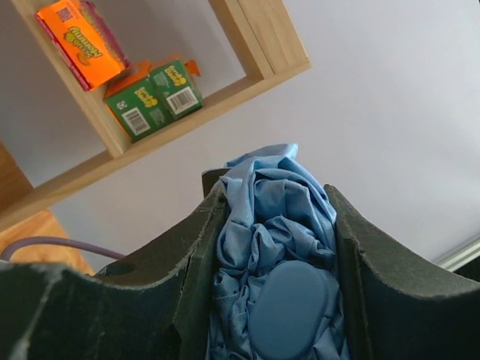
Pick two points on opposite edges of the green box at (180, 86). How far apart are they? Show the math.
Physical size ≈ 4.9 cm
Endpoints: (160, 97), (192, 80)
Size in pixels = √((192 − 160)² + (97 − 80)²) = 36 px
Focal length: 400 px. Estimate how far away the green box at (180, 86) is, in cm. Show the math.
Depth = focal length × physical size ÷ size in pixels = 400 × 4.9 ÷ 36 = 54.4 cm
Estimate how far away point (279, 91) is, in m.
0.771
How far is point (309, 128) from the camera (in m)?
0.798
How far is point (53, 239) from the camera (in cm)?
63.4
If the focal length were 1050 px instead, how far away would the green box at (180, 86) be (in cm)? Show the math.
Depth = focal length × physical size ÷ size in pixels = 1050 × 4.9 ÷ 36 = 142.9 cm
